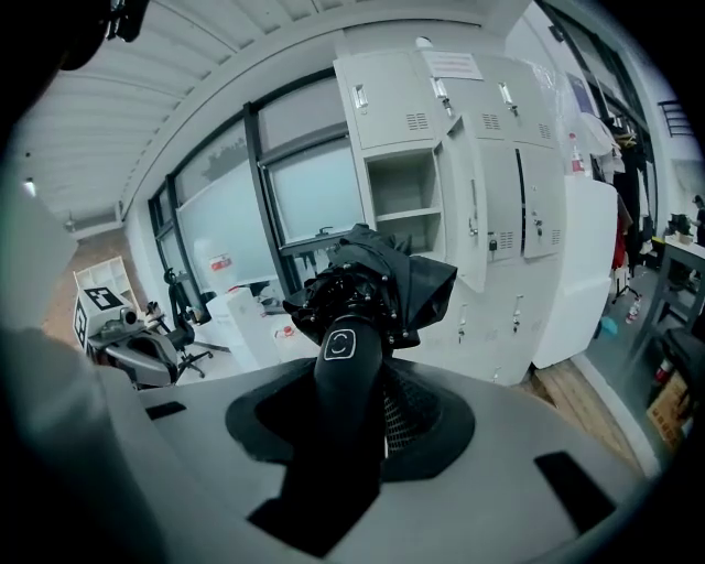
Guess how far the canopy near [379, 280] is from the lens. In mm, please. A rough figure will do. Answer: 115
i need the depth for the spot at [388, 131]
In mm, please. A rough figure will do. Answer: 458
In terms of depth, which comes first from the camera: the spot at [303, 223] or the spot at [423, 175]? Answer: spot at [423, 175]
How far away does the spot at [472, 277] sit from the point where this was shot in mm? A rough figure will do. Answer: 378
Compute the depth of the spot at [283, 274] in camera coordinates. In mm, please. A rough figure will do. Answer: 1502
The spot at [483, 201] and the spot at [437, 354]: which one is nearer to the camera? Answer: spot at [483, 201]
